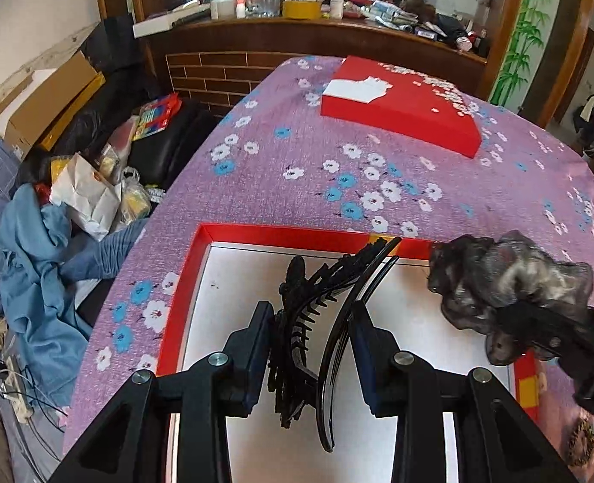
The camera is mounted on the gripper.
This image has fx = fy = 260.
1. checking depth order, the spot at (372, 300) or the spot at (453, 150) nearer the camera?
spot at (372, 300)
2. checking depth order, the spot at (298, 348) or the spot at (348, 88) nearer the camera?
spot at (298, 348)
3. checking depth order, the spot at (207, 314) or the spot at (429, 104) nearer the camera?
spot at (207, 314)
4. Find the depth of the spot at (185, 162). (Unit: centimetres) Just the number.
77.8
